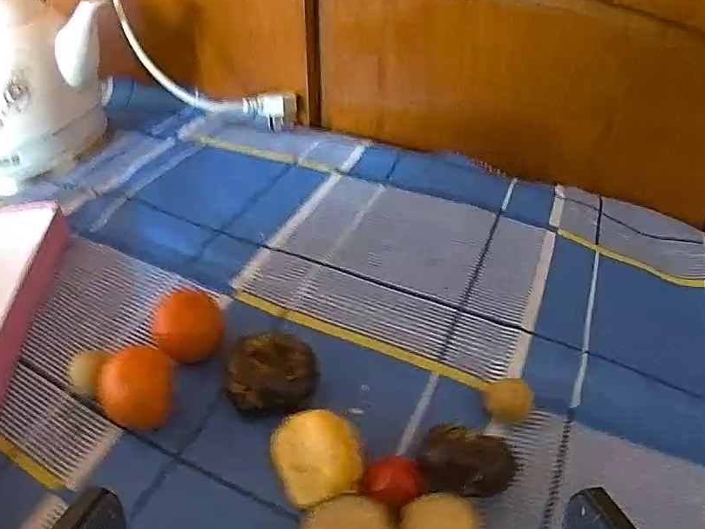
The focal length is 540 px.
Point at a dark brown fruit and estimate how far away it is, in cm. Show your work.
Position in the image: (268, 374)
Edge pixels: (224, 376), (317, 369)
Apparent size = sqrt((317 - 224)^2 + (376 - 369)^2) = 93 px
Physical size: about 4.7 cm
Distance = focal length * physical size / apparent size = 540 * 4.7 / 93 = 27.3 cm
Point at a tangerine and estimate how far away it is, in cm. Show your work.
Position in the image: (186, 322)
Edge pixels: (158, 303), (218, 347)
Apparent size = sqrt((218 - 158)^2 + (347 - 303)^2) = 74 px
Physical size: about 4.0 cm
Distance = focal length * physical size / apparent size = 540 * 4.0 / 74 = 29.2 cm
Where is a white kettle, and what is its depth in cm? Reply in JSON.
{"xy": [22, 98], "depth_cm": 36.7}
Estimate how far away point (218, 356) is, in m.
0.293
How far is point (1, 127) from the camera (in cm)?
37.4
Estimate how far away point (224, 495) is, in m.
0.236
